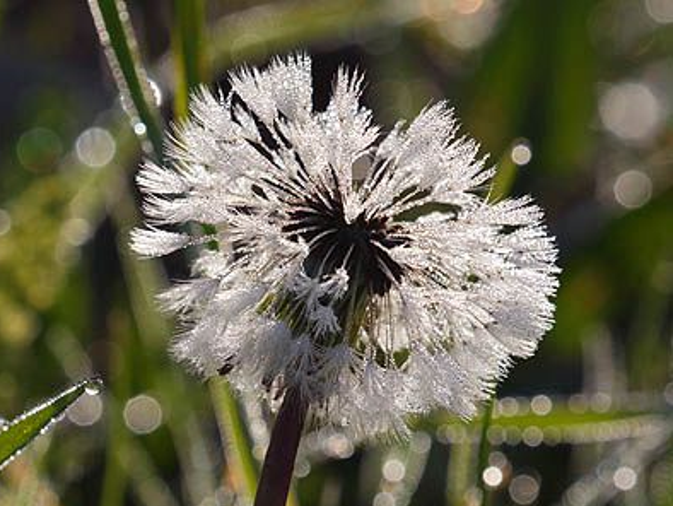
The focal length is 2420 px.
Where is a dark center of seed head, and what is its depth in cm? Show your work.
Location: (347, 243)
Endpoints: (291, 207), (400, 277)
Size in pixels = √((400 - 291)² + (277 - 207)²) = 130 px
Real size ≈ 1.1 cm
Depth = focal length · real size / size in pixels = 2420 · 1.1 / 130 = 20.5 cm
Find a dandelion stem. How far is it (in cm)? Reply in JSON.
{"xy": [275, 484], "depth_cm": 20.9}
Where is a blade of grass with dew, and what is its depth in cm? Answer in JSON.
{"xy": [480, 486], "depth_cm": 23.2}
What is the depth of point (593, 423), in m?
0.280
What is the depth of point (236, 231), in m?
0.216
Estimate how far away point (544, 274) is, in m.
0.215
